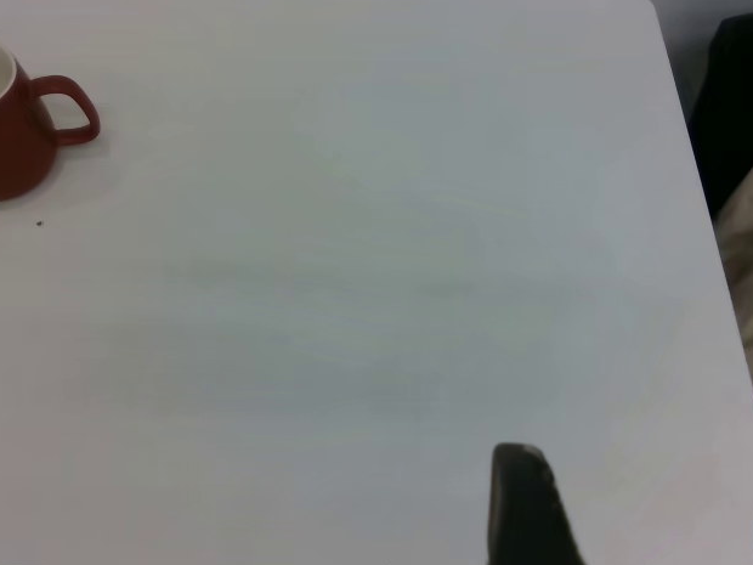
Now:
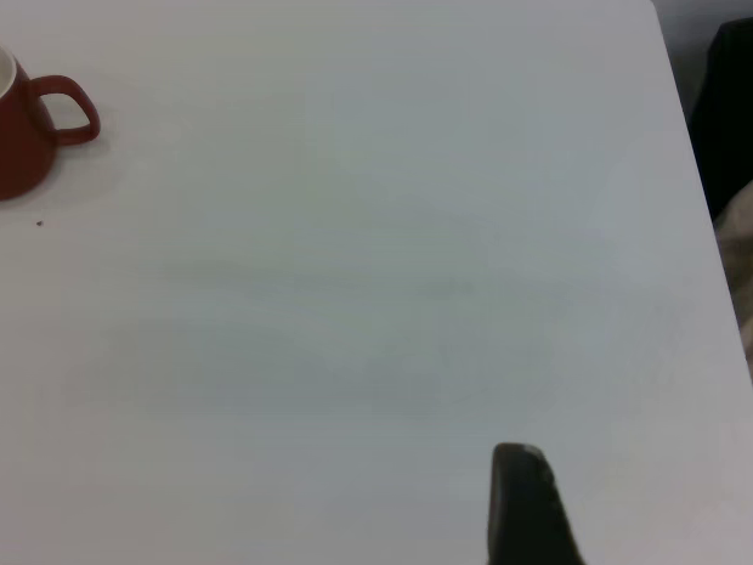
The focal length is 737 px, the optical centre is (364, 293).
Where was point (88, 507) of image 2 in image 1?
[88, 506]
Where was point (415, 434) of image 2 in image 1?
[415, 433]
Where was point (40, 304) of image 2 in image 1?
[41, 304]
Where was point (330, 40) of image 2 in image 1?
[330, 40]
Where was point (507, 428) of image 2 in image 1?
[505, 429]
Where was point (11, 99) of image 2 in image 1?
[11, 99]
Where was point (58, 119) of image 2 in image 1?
[58, 119]
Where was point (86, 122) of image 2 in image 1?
[86, 122]
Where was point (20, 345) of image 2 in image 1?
[20, 345]
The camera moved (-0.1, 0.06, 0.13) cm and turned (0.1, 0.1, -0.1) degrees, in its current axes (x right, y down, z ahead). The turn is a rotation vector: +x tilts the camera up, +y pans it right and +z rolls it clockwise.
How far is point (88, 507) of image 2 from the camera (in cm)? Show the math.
Match in image 1: (88, 506)
Lens distortion: small
Corrected for the turn = (88, 506) rotated by (-0.1, -0.1, 0.1) degrees = (86, 507)
Shift in x = 86 - 88 = -2 px, too small to triangulate
Depth by eye ≈ 44.6 cm
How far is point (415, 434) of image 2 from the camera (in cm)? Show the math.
Match in image 1: (415, 433)
Lens distortion: small
Corrected for the turn = (415, 433) rotated by (-0.1, -0.1, 0.1) degrees = (413, 434)
Shift in x = 413 - 415 = -2 px, too small to triangulate
Depth by eye ≈ 47.8 cm
